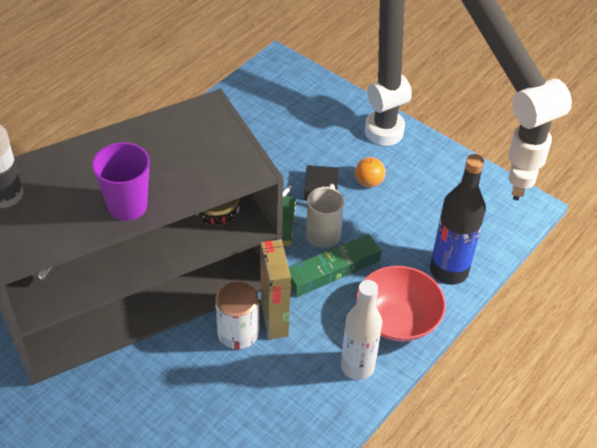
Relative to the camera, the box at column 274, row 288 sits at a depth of 1.7 metres.
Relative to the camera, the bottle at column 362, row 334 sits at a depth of 1.6 metres.
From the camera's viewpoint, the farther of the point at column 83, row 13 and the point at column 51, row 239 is the point at column 83, row 13.
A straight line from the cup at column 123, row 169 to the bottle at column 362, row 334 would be 0.5 metres long.
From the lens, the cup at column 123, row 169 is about 1.6 metres away.
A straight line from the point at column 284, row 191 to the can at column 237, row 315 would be 0.4 metres long.
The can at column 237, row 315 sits 1.7 metres from the camera.
